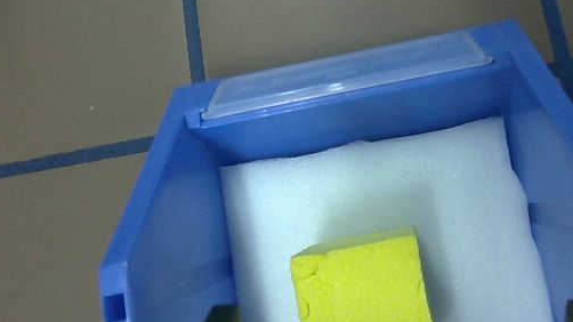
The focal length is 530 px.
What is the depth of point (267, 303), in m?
0.30
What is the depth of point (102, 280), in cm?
20.4
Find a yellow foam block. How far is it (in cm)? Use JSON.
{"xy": [364, 311], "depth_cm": 23.8}
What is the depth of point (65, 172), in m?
0.36
